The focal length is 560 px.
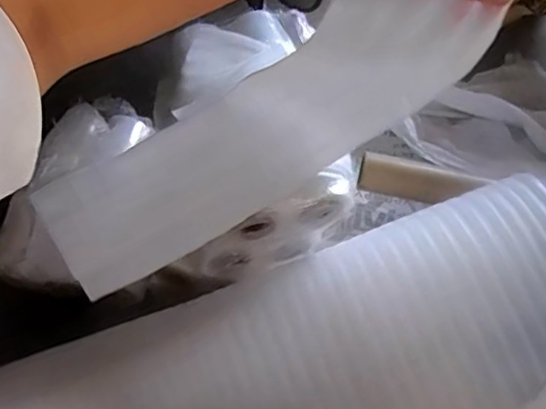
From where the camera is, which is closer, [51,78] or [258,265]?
[51,78]

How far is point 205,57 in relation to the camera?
124.5cm

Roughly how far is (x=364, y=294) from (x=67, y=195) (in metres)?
0.695

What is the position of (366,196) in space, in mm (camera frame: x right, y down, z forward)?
(234, -18, 1403)

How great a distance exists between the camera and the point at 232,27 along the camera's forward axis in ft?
4.173

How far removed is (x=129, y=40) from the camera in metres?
0.316

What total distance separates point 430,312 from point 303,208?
0.976 feet

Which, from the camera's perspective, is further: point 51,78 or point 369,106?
point 369,106

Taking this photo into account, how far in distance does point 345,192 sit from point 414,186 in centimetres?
32.3

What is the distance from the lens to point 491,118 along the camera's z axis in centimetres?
151.4

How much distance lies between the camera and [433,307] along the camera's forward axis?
1003mm

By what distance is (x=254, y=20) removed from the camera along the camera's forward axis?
4.143 feet

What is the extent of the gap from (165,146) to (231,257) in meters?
0.650

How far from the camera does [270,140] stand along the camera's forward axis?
50.3cm

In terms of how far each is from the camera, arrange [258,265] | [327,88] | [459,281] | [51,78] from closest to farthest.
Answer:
[51,78] → [327,88] → [459,281] → [258,265]

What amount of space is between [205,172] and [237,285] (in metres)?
0.700

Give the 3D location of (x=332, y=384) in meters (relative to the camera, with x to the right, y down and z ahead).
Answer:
(0.107, 0.325, 1.002)

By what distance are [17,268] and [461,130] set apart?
1210 millimetres

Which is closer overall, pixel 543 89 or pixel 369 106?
pixel 369 106

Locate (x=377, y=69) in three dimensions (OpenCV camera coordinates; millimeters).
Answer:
(78, -101, 419)

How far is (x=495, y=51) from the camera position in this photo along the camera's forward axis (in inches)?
78.36

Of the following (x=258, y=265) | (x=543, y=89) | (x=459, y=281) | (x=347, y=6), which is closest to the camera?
(x=347, y=6)

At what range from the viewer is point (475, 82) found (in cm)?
163.3
